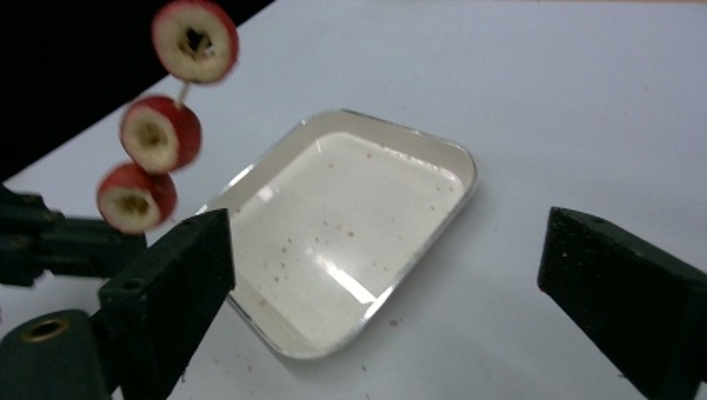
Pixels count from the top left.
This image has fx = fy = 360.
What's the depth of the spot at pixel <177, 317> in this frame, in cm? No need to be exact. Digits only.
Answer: 7
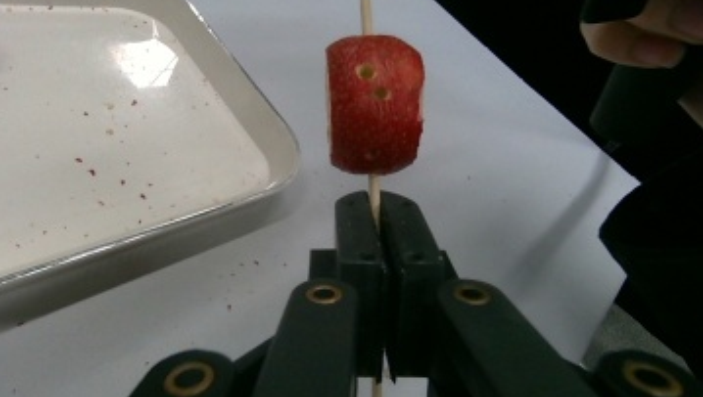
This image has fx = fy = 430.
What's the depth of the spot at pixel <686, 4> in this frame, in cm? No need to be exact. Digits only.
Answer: 13
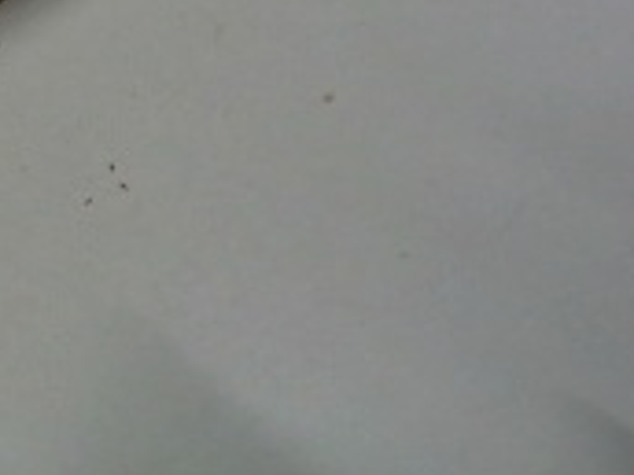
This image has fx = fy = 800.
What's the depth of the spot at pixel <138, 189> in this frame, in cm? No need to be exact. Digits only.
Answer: 15
